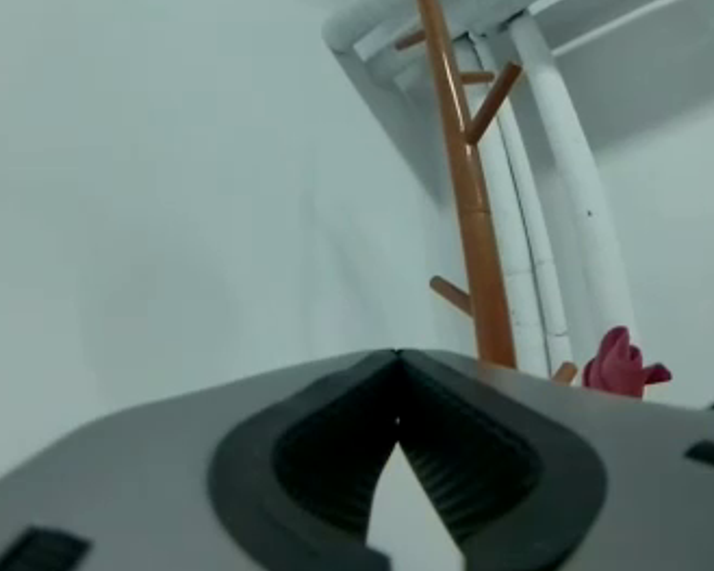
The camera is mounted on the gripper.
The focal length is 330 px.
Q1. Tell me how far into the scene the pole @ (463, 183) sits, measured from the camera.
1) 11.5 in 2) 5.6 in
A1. 1)

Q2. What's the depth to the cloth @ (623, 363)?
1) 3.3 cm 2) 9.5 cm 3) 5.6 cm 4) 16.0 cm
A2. 4)

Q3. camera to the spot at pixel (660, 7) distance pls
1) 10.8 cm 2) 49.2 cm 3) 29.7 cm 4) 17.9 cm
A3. 2)

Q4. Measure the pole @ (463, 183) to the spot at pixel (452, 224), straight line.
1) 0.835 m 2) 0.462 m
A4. 1)

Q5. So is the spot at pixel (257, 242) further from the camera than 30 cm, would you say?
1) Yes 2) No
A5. 1)

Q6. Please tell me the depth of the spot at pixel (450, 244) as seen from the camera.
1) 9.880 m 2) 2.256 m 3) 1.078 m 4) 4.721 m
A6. 3)

